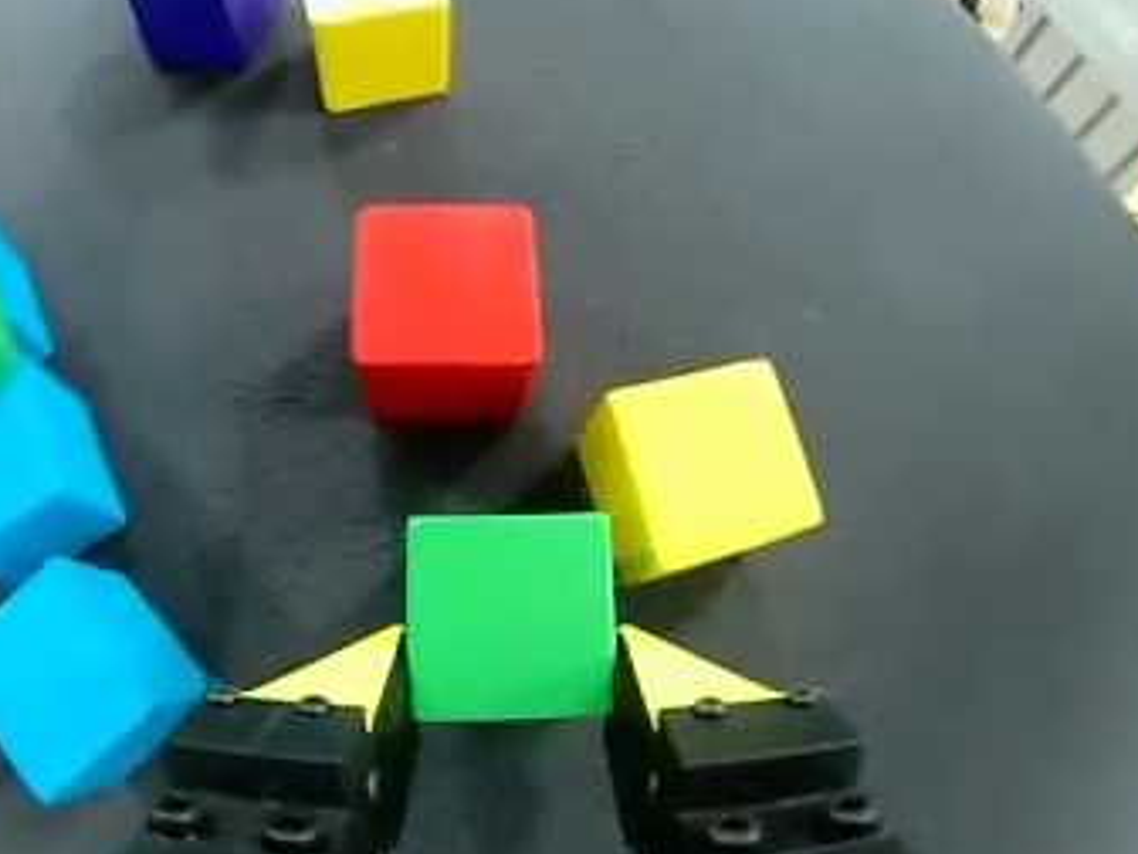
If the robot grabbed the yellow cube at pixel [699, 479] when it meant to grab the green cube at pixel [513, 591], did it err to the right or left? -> right
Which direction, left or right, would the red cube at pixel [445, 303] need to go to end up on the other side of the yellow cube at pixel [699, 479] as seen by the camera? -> right
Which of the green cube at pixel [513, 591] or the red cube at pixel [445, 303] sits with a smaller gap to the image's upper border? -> the red cube
